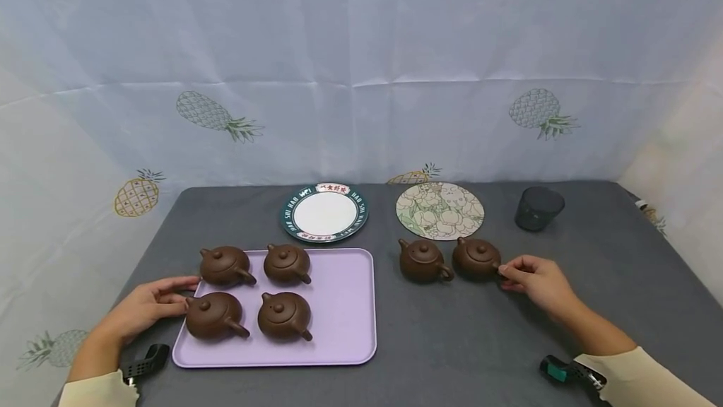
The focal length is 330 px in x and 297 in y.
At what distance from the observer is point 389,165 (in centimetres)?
72.3

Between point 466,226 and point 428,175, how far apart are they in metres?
0.162

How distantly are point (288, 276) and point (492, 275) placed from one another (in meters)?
0.344

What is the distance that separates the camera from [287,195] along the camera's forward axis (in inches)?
28.38

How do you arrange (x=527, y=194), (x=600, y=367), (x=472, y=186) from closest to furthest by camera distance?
(x=600, y=367) → (x=527, y=194) → (x=472, y=186)

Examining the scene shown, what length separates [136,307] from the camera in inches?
18.88

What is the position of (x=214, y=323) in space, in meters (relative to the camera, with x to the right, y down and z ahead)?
(-0.214, 0.194, 0.475)

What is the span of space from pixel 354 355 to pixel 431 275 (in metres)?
0.187

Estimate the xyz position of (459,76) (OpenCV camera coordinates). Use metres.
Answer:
(0.169, -0.243, 0.560)

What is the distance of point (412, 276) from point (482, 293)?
0.121 metres

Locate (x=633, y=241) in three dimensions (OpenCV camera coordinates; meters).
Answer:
(0.522, 0.080, 0.624)

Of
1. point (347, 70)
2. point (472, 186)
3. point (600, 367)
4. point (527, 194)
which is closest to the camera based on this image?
point (600, 367)

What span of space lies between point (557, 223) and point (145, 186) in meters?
0.886

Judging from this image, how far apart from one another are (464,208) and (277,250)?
0.395 meters

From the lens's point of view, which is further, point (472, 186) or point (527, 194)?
point (472, 186)

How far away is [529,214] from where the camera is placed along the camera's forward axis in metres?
0.613

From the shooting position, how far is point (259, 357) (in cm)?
48.2

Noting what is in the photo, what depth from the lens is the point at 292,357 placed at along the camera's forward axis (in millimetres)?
478

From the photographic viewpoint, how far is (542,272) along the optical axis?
47.7 cm

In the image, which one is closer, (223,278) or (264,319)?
(264,319)

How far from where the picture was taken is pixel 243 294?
0.566 m

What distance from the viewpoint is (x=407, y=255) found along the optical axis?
0.559m

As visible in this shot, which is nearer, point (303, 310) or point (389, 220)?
point (303, 310)
